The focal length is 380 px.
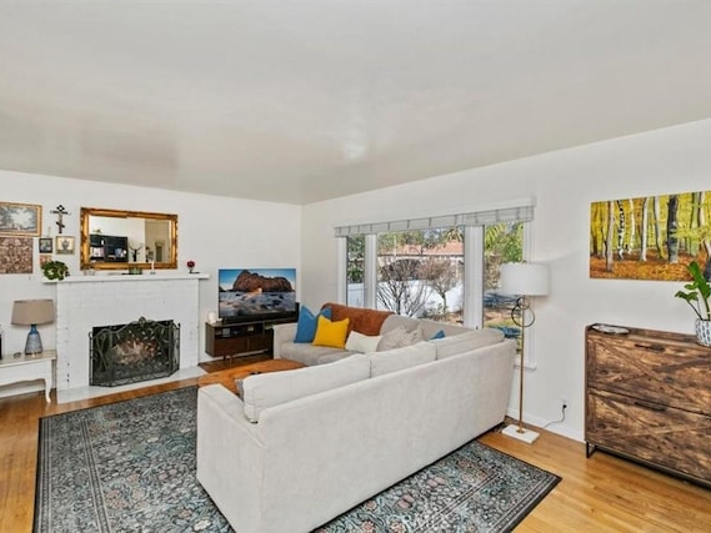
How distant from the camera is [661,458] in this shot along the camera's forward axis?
2.47 meters

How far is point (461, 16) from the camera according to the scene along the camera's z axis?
4.86 feet

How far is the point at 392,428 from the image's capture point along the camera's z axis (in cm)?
237

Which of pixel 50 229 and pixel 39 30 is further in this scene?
pixel 50 229

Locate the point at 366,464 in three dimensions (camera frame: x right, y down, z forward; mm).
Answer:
(69, 1178, 2257)

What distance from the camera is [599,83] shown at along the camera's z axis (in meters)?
2.01

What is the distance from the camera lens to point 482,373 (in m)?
3.01

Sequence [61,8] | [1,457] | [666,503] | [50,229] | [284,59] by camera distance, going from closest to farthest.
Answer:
1. [61,8]
2. [284,59]
3. [666,503]
4. [1,457]
5. [50,229]

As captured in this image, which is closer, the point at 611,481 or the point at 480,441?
the point at 611,481

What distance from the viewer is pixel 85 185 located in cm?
466

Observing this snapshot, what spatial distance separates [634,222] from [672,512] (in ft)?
6.33

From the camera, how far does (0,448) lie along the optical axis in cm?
305

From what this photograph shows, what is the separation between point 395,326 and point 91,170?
3.65 meters

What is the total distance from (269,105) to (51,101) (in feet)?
4.26

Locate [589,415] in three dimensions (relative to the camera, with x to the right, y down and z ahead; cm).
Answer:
(176, 112, 282)

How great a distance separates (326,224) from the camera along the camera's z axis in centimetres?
595

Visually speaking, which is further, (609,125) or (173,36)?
(609,125)

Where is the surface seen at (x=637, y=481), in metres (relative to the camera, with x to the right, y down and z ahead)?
(1.94, 1.48, 2.56)

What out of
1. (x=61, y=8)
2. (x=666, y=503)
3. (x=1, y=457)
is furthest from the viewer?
(x=1, y=457)

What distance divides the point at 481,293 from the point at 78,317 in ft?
15.0

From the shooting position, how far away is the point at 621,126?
266cm

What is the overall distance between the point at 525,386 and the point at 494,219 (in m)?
1.61

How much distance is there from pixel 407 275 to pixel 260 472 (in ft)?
11.0
